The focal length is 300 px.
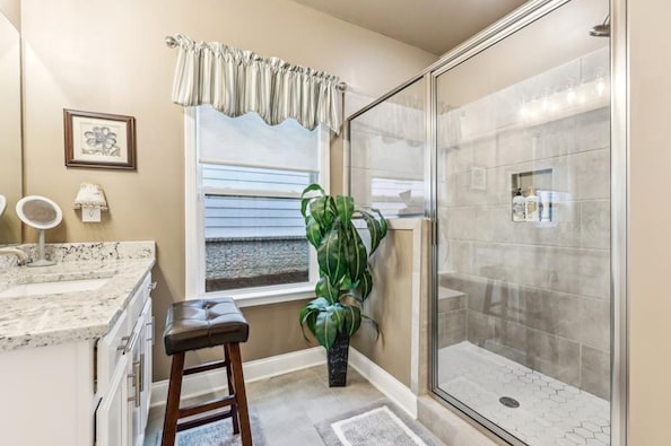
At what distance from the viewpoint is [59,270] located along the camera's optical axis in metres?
1.44

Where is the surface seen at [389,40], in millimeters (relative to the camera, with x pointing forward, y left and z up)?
(2767, -504, 1707)

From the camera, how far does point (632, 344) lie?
0.55 metres

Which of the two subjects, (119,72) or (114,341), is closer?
(114,341)

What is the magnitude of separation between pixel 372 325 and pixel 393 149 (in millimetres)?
1306

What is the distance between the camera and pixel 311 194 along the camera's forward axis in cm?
237

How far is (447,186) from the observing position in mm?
1942

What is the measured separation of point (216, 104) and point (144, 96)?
421mm

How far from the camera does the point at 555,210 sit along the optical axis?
1890mm

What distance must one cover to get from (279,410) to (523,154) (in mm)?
2308

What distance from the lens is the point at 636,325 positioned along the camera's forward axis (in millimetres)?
552

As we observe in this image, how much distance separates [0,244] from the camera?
4.73 ft

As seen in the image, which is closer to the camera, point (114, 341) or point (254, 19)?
point (114, 341)

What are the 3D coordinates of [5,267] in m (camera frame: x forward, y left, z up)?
(1.39, 1.51, -0.20)

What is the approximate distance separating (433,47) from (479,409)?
3.09 meters

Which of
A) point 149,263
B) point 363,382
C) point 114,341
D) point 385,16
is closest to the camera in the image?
point 114,341

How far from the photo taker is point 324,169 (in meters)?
2.39

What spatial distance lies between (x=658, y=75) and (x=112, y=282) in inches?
63.3

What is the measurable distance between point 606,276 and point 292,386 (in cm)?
207

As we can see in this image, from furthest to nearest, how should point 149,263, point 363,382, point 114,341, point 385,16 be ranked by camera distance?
point 385,16
point 363,382
point 149,263
point 114,341

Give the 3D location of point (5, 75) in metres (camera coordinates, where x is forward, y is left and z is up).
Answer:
(1.51, 1.63, 0.73)

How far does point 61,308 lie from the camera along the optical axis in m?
0.77

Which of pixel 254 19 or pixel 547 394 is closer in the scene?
pixel 547 394
